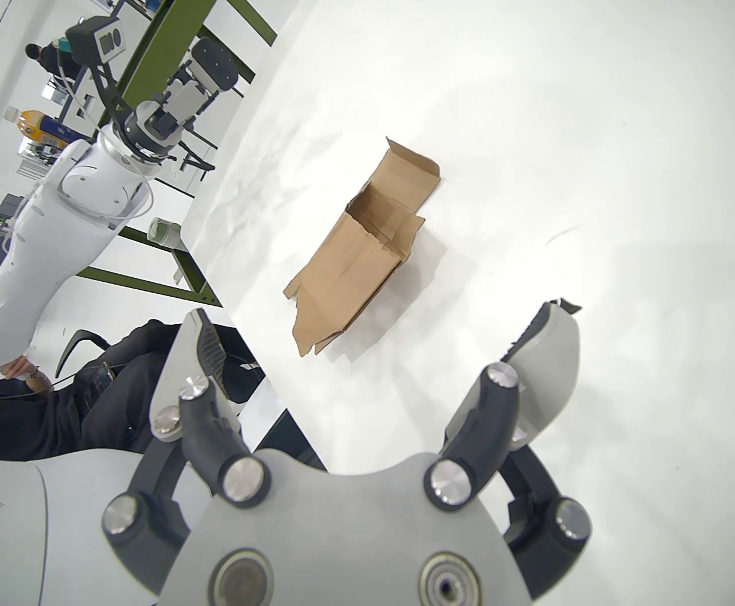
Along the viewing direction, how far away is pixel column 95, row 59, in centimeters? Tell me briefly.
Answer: 26.1 centimeters.
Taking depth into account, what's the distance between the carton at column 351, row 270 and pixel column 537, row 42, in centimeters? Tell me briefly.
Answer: My estimate is 28.4 centimeters.
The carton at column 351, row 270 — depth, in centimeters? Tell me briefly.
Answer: The depth is 24.9 centimeters.
